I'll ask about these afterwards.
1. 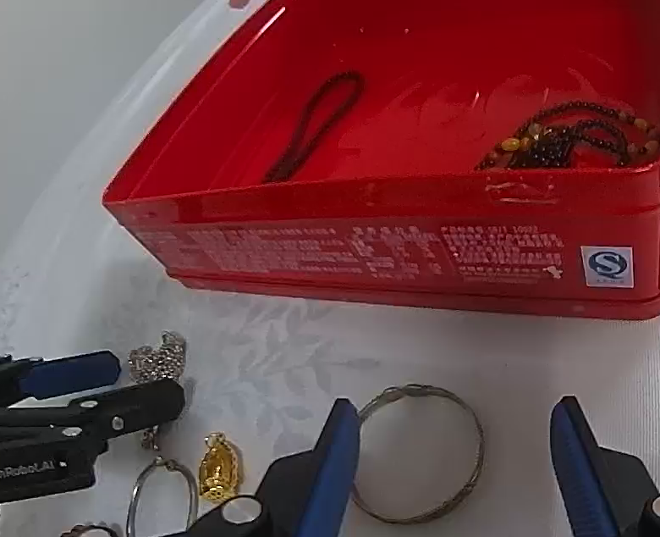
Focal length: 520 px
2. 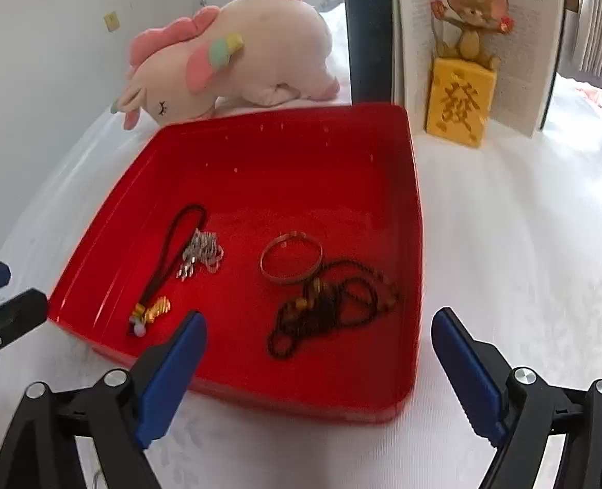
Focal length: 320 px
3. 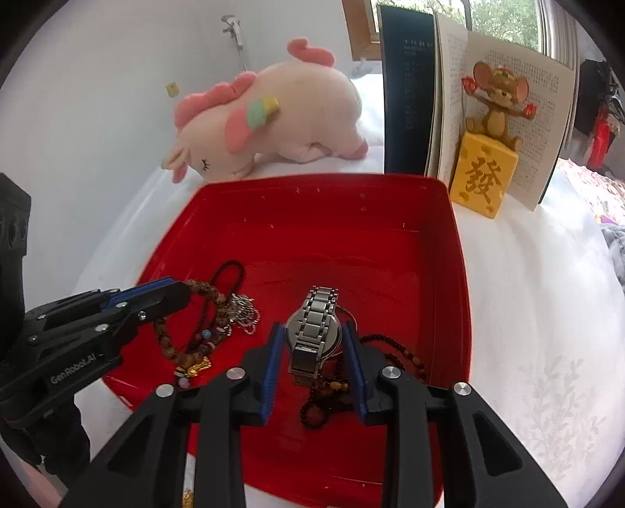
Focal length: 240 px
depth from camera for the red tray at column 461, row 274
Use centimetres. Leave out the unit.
11.9
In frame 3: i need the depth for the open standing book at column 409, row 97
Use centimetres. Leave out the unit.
16.9
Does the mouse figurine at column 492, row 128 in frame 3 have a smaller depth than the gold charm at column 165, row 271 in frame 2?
Yes.
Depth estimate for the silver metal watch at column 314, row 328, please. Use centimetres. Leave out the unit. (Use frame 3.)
11.8
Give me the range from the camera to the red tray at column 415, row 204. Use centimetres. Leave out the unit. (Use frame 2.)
17.4
